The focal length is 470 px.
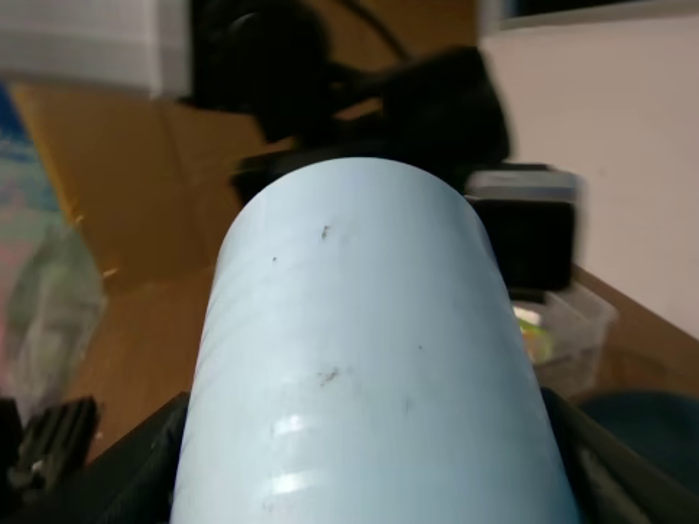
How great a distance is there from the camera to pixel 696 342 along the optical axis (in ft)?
1.821

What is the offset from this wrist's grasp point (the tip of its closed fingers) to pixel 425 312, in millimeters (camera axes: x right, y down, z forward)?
(12, -26, -15)

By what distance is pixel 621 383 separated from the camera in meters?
0.515

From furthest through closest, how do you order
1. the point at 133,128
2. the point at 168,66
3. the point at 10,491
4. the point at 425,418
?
1. the point at 133,128
2. the point at 10,491
3. the point at 168,66
4. the point at 425,418

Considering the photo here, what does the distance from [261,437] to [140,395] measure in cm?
64.4

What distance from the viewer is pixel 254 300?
87 mm

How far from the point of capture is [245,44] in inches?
8.26

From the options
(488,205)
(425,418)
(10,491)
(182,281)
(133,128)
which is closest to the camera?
(425,418)

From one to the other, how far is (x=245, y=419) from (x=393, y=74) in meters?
0.198

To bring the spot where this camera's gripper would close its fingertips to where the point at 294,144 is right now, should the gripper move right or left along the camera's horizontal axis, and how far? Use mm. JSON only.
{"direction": "left", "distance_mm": 27}

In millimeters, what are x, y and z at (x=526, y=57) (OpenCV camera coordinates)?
(293, -339, 773)

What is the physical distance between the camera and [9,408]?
41.2cm

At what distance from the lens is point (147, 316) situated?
0.832m

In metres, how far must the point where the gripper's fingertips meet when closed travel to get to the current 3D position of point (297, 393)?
0.029

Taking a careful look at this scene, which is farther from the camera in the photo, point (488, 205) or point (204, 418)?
point (488, 205)

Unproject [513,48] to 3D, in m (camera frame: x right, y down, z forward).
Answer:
(0.281, -0.366, 0.800)

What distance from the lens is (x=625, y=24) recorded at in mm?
568

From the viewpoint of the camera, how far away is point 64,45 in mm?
221

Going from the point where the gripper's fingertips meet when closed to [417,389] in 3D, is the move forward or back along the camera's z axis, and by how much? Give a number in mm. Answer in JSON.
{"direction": "back", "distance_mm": 24}

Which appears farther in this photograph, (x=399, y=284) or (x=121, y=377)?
(x=121, y=377)

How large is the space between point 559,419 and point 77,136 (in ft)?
3.040

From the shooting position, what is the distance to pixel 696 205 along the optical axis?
52.0cm

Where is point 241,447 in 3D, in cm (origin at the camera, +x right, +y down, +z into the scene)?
(-1.6, 2.7, 7.0)

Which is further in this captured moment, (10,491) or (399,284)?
(10,491)

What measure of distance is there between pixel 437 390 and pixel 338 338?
1.7cm

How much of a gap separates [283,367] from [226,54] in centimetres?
18.3
